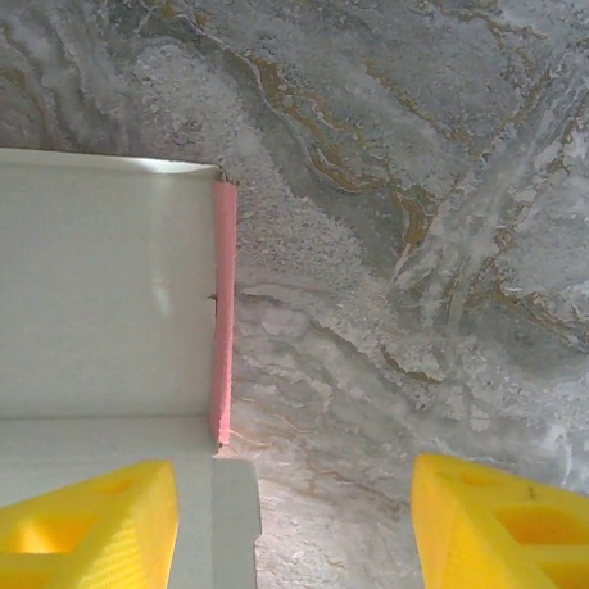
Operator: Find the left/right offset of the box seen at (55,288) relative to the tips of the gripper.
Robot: 0.119 meters left
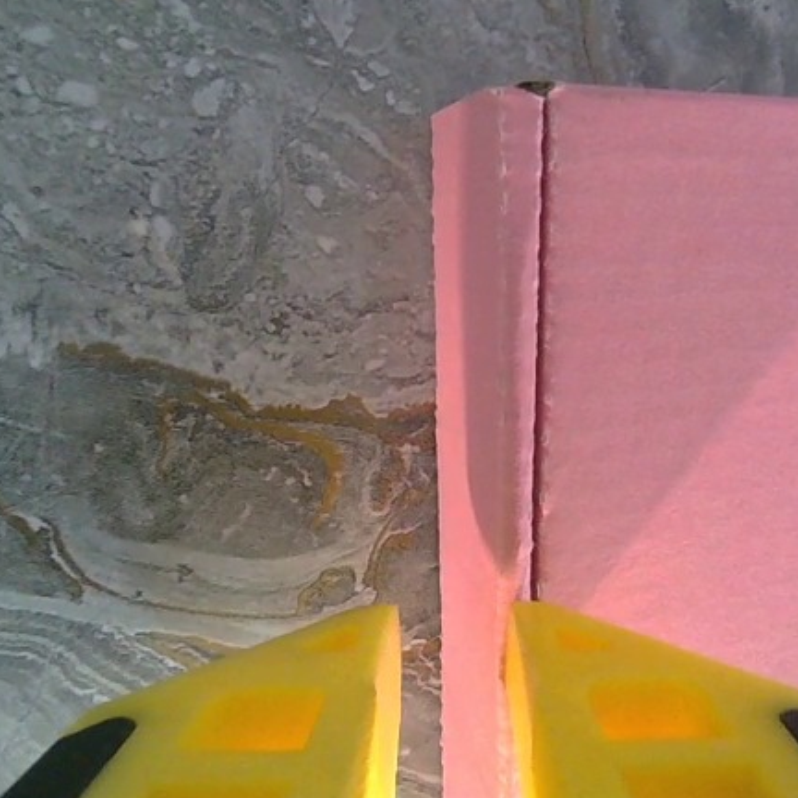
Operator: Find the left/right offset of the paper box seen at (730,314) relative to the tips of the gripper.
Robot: 0.039 meters right
